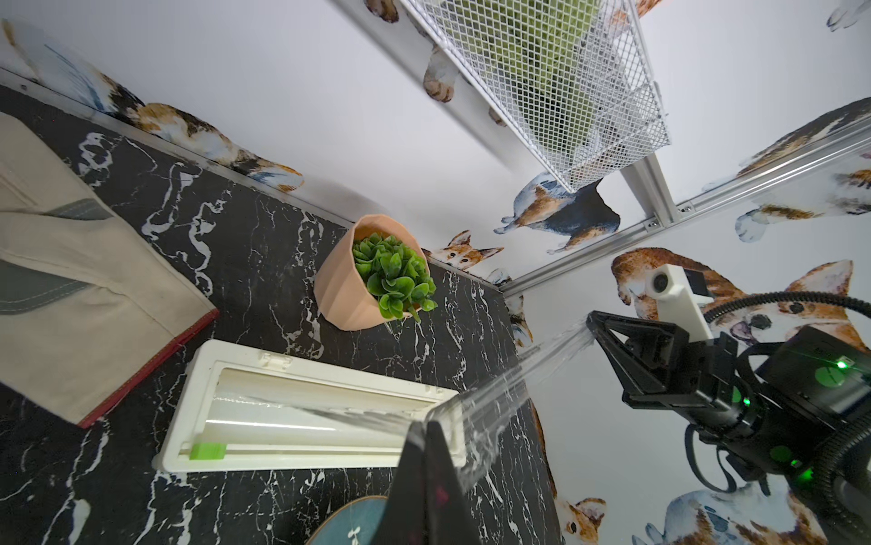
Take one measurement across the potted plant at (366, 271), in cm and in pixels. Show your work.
Real size ≈ 15.3 cm
Endpoints: (315, 279), (427, 263)
Size in the image = √((427 − 315)² + (279 − 263)²) = 113 px
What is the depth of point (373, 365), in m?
0.46
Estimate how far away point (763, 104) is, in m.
0.46
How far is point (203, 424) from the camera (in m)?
0.23
